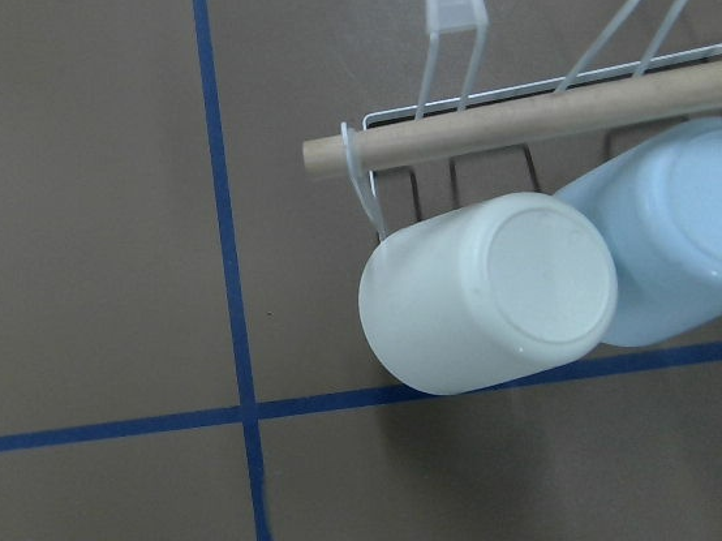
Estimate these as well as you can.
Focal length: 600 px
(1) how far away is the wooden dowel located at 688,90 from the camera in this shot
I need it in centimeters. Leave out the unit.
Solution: 17.3
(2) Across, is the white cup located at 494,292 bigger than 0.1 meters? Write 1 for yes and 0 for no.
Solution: 0
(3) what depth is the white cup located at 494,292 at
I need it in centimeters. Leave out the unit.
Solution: 18.6
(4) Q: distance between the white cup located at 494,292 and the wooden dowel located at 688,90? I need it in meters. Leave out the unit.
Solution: 0.080
